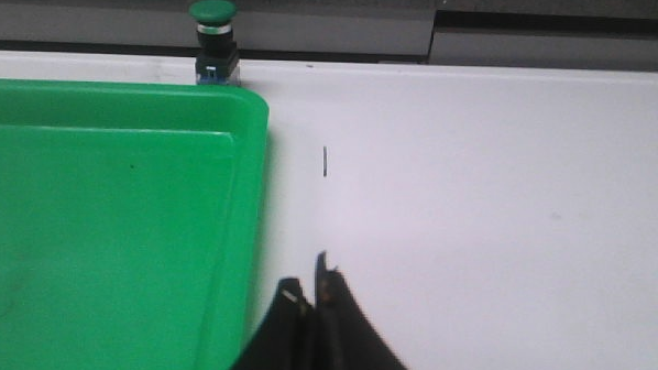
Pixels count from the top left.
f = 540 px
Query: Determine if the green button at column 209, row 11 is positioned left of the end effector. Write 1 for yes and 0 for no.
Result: 1
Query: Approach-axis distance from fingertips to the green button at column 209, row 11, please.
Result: It's 34.4 centimeters.
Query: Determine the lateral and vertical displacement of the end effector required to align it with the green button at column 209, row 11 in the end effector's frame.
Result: Move the gripper 7.8 centimeters to the left and 3.7 centimeters up.
